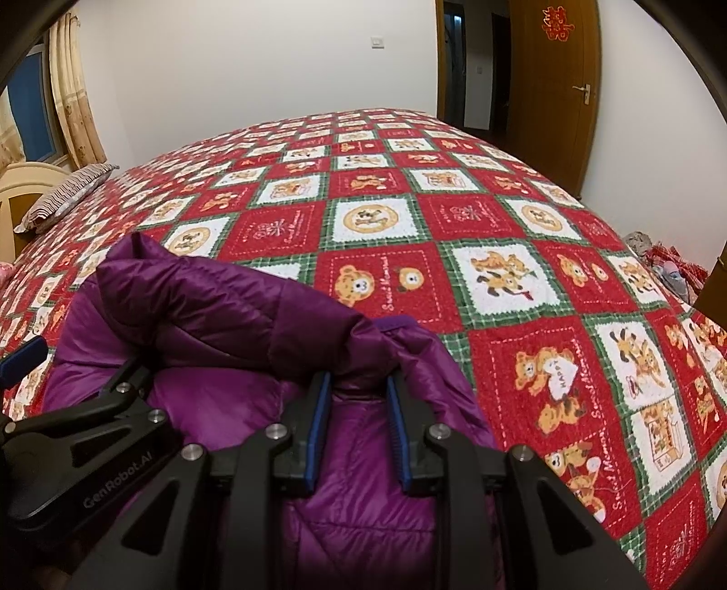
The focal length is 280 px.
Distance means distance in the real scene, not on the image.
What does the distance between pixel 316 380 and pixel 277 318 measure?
0.03 meters

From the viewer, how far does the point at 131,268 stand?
90 millimetres

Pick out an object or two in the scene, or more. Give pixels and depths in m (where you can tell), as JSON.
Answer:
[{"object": "floor", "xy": [485, 135], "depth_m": 3.042}, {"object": "wooden door", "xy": [555, 90]}]

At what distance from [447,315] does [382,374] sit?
0.08 m

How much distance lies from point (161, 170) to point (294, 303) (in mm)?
848

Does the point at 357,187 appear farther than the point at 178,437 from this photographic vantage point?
Yes

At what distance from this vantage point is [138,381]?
9.8 cm

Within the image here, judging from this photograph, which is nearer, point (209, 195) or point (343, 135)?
point (209, 195)

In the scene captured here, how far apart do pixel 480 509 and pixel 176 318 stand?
122mm

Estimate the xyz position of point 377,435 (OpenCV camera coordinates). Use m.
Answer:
(0.008, 0.049, 0.100)

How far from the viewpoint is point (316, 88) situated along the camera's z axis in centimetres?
147.1

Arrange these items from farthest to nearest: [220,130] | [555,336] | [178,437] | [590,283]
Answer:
[220,130]
[590,283]
[555,336]
[178,437]

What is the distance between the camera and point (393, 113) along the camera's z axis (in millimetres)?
766

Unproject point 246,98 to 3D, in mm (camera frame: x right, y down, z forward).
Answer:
(-764, -1481, 1419)

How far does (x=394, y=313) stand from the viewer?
6.78 inches

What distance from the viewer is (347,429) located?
0.10 m

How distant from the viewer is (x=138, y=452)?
0.07m

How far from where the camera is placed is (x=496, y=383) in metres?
0.13
